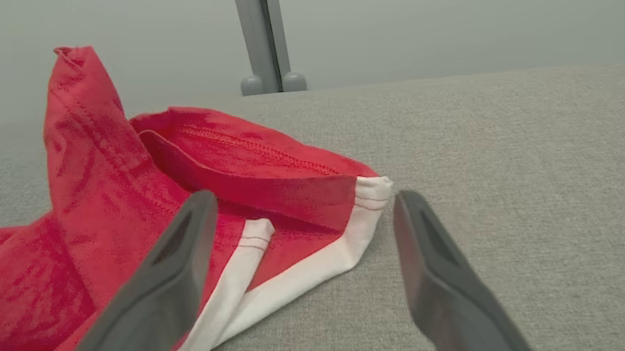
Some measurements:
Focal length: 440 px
depth to the surface at (85, 203) (millimeters):
189
farther from camera (the surface at (616, 185) vs the surface at (104, 28)):
surface at (104, 28)
relative depth the surface at (594, 45) wrt the surface at (300, 211) (millimeters):
434
